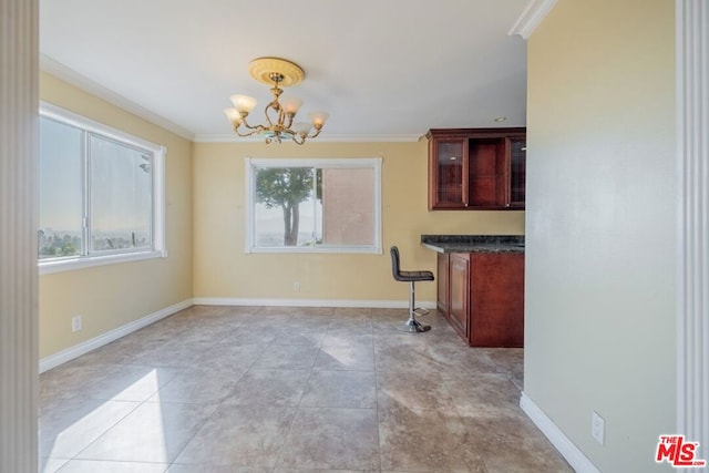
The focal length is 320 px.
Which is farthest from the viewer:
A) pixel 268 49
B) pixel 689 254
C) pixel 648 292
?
pixel 268 49

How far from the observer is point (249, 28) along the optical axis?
6.98ft

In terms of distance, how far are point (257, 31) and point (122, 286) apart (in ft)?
10.0

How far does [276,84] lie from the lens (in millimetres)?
2721

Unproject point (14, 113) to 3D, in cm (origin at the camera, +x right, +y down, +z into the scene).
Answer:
(-92, -33, 86)

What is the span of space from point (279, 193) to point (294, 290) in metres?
1.50

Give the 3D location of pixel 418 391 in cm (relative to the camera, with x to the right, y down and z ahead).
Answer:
(47, 114, 234)

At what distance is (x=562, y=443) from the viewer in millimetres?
1687

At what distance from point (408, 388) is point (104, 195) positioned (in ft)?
11.7

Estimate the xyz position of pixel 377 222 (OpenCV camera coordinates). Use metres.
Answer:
(0.34, -0.21, 4.73)

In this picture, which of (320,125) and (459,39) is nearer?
(459,39)

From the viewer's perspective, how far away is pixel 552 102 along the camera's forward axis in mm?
1782

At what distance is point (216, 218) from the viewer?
484 centimetres

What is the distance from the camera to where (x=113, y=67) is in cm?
267

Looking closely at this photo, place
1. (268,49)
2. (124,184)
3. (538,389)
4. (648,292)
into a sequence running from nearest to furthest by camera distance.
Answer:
(648,292), (538,389), (268,49), (124,184)

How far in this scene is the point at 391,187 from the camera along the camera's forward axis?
471cm

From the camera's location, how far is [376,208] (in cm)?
474

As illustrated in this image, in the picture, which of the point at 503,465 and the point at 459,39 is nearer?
the point at 503,465

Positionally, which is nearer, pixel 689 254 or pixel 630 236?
pixel 689 254

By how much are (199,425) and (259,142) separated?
3.84 m

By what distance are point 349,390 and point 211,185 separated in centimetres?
378

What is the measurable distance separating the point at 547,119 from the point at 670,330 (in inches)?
48.8

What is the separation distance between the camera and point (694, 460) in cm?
81
